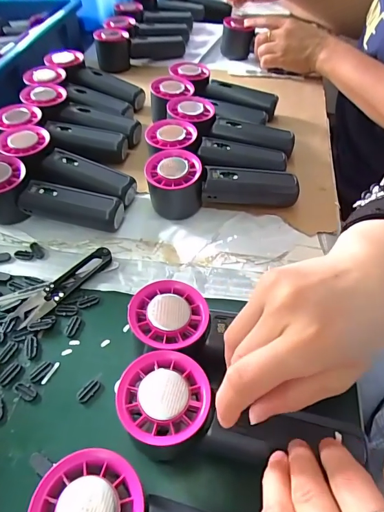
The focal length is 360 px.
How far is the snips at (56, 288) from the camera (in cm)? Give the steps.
Endpoints: (7, 316), (109, 265)
Real span ≈ 10.7 cm
Span in the image = √((109 - 7)² + (316 - 265)²) = 114 px
Depth = focal length × real span / span in the image = 360 × 10.7 / 114 = 33.8 cm
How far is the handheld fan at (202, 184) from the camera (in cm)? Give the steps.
Endpoints: (147, 184), (298, 184)
Real span ≈ 16.0 cm
Span in the image = 298 - 147 = 151 px
Depth = focal length × real span / span in the image = 360 × 16.0 / 151 = 38.1 cm
